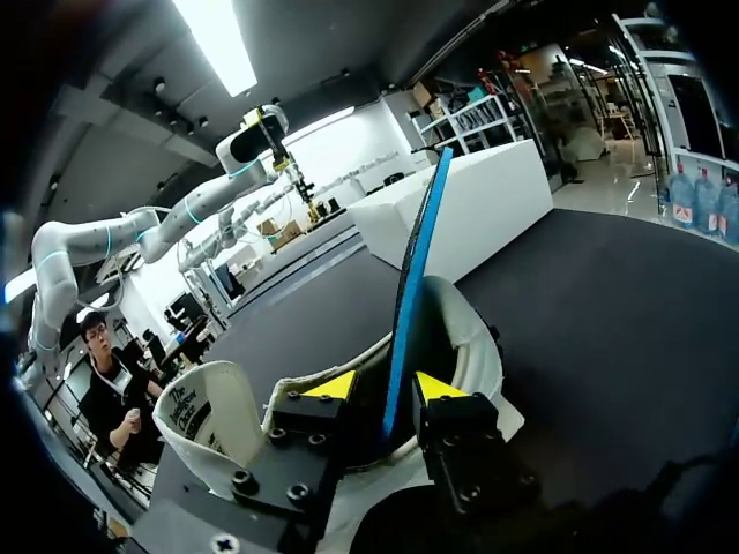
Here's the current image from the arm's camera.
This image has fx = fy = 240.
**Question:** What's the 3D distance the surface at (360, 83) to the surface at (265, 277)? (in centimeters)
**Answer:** Around 469.4 centimeters.

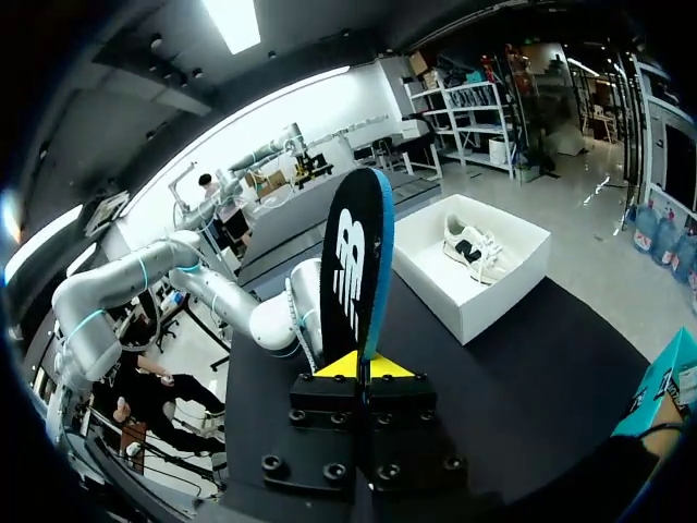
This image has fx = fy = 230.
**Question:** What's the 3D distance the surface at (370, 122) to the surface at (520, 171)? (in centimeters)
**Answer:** Around 250.1 centimeters.

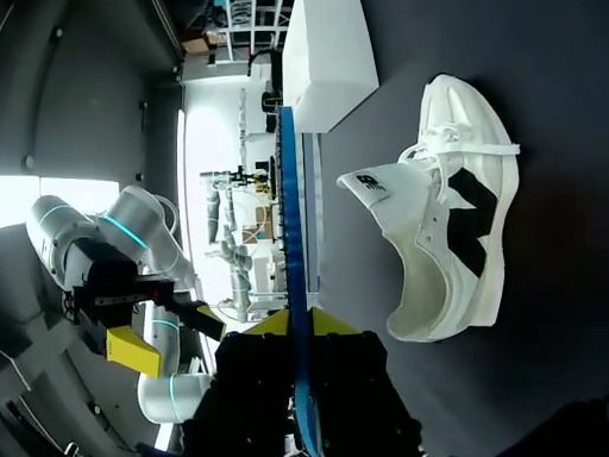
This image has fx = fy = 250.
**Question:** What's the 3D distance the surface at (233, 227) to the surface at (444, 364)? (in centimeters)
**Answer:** Around 244.9 centimeters.

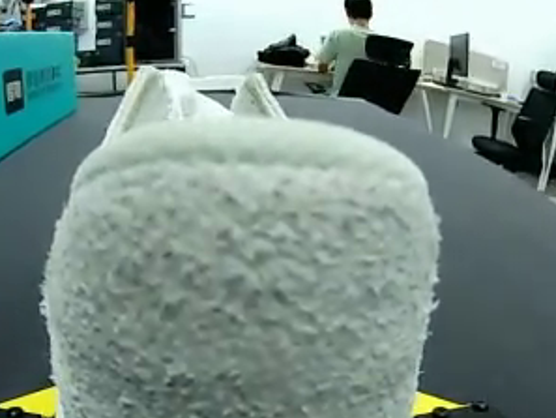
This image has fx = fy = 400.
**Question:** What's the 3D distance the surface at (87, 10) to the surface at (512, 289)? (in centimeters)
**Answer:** Around 308.1 centimeters.

